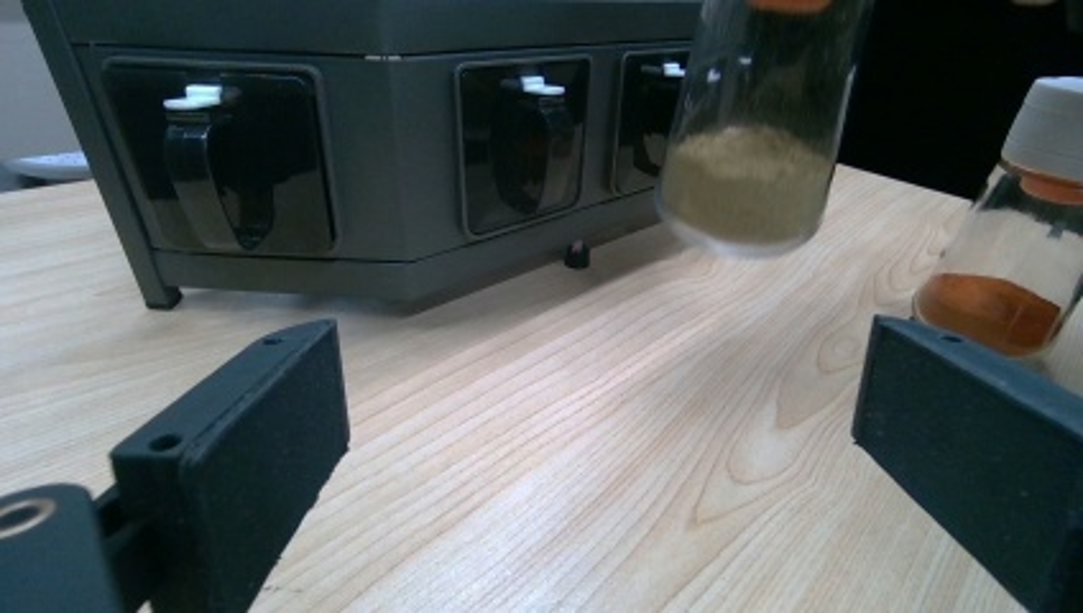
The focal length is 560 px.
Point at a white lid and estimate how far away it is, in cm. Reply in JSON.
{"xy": [1043, 144], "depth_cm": 24.4}
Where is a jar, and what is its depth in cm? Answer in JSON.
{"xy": [772, 57], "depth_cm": 20.5}
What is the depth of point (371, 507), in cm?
20.0
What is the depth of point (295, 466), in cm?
8.1
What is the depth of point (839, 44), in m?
0.20
